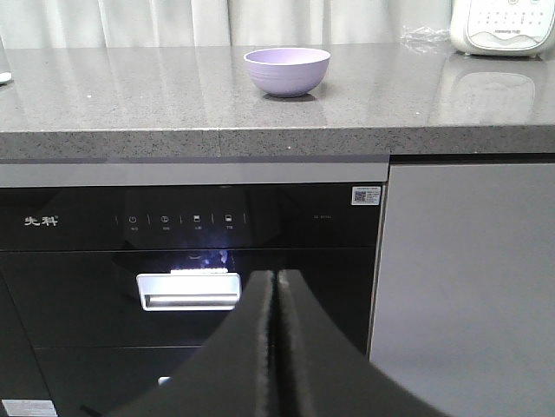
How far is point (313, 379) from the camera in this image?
6.9 centimetres

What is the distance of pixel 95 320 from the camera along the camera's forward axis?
74.5 cm

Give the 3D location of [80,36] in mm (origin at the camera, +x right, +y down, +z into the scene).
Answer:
(-512, -417, 1140)

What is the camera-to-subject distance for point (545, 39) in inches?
32.99

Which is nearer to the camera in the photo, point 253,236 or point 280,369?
point 280,369

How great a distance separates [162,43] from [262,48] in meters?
0.266

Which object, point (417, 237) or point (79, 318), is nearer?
point (417, 237)

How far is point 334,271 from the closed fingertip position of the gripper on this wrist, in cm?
58.0

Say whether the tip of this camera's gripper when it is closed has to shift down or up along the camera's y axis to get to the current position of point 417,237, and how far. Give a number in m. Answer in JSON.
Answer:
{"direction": "down", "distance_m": 0.032}

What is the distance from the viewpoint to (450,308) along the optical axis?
2.327ft

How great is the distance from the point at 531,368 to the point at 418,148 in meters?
0.500

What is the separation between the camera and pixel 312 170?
0.602 meters

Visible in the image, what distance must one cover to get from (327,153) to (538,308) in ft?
1.471

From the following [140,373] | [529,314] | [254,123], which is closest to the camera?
[254,123]

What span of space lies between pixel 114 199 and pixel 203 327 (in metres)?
0.273

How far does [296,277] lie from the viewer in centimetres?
11.0

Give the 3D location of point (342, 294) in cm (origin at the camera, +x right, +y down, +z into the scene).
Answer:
(10.8, 16.2, 70.7)

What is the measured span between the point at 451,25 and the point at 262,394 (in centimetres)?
104.3

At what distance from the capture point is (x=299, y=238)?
2.154ft

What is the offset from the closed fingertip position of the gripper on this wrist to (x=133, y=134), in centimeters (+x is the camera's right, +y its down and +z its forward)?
(-18.4, -11.0, 44.3)

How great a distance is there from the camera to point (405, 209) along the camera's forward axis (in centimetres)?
62.4

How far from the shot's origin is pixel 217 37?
1.123 metres

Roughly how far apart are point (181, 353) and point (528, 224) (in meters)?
0.604

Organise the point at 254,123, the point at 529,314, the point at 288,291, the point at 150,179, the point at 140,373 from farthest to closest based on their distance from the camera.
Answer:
the point at 140,373
the point at 529,314
the point at 150,179
the point at 254,123
the point at 288,291

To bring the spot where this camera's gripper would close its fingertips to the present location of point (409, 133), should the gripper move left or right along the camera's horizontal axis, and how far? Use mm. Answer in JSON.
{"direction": "right", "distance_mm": 171}

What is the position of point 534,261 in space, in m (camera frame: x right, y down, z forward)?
(0.390, 0.098, 0.656)

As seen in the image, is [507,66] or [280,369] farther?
[507,66]
